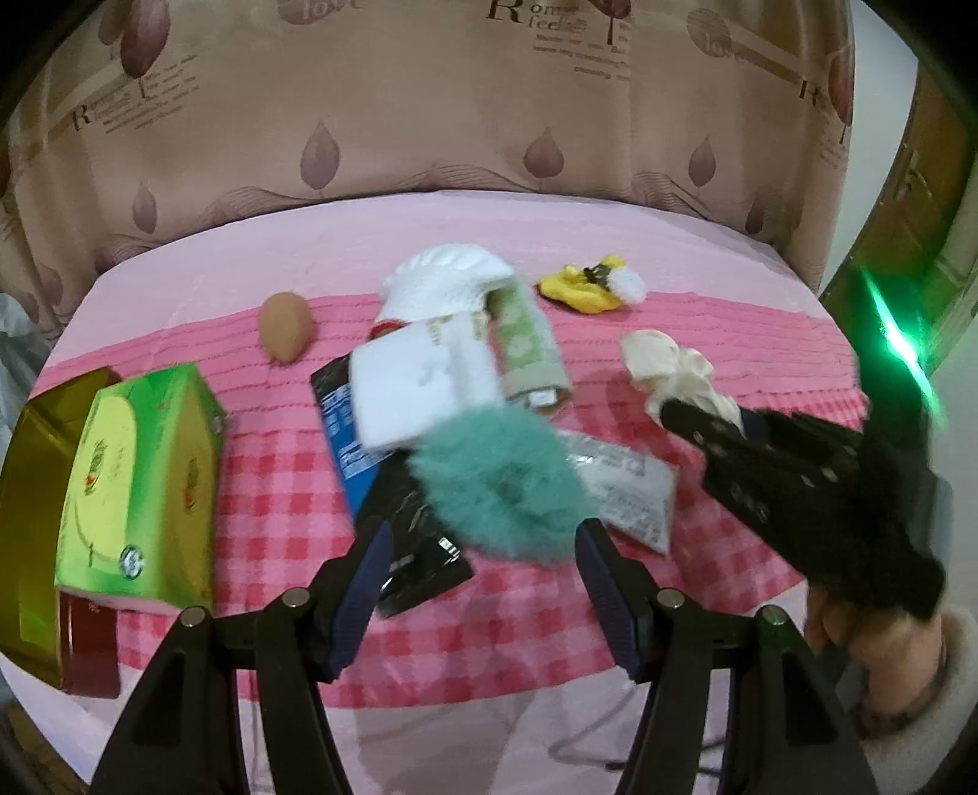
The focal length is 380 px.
Jaw opening for the teal fluffy scrunchie, in cm? Answer: About 6.2 centimetres
How far off is the dark packet at (382, 487) from the white cloth at (664, 371), in cm? Answer: About 16.4 centimetres
